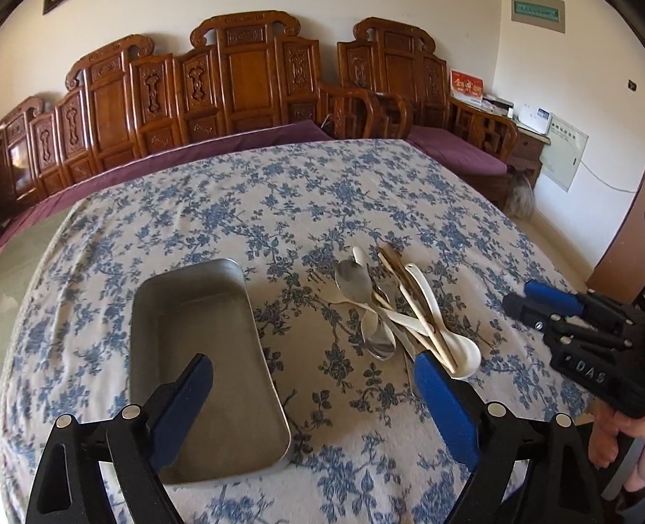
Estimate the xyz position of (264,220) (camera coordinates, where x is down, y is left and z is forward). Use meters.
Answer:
(-0.065, 0.089, 0.412)

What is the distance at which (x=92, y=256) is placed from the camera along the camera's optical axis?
13.87 inches

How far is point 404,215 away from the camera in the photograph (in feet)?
1.445

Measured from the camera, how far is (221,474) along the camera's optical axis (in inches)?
6.36

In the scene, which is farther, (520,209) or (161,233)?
(520,209)

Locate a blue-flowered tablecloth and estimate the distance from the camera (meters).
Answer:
[315,202], 0.457 meters

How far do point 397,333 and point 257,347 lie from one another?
0.484ft

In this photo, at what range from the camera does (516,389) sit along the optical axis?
21.8 cm

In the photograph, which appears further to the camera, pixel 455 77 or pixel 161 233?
pixel 455 77

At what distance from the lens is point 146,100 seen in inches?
35.55

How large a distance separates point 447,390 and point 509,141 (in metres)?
1.446

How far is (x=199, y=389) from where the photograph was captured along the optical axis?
0.093 meters

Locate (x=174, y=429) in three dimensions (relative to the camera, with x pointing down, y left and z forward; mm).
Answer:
(56, 50, 68)

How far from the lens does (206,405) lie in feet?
0.678

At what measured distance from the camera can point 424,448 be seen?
7.28 inches

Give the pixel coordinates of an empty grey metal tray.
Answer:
[201, 347]

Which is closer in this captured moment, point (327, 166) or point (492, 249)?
point (492, 249)

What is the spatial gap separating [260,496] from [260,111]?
135.7cm

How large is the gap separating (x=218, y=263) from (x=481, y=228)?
437 mm
